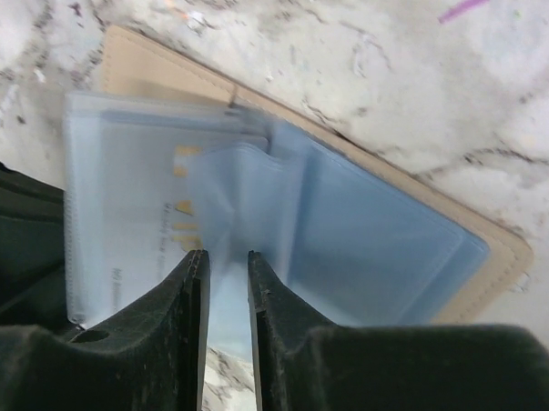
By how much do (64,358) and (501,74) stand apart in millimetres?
111

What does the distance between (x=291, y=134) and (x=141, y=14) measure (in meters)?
0.07

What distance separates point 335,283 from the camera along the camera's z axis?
0.488 ft

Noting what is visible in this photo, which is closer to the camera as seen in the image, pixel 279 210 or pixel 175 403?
pixel 175 403

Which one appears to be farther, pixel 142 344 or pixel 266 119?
pixel 266 119

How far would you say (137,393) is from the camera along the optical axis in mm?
52

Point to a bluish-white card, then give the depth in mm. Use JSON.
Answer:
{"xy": [127, 215], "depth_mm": 132}

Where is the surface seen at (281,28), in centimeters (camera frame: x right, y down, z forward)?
(0.2, -5.5, 12.2)

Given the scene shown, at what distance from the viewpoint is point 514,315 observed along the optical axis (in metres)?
0.12

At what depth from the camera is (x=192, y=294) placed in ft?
0.34

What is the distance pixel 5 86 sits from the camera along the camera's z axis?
0.661 feet

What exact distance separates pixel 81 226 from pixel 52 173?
105mm

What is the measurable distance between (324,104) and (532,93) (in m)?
0.05

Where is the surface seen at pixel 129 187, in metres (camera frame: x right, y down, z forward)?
(-0.048, -0.006, 0.127)

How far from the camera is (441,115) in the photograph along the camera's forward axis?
0.368ft

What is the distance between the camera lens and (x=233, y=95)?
0.14 metres

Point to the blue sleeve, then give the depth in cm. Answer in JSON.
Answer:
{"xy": [372, 234], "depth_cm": 13.5}

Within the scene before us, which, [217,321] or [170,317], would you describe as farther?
[217,321]

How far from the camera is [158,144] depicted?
123 millimetres
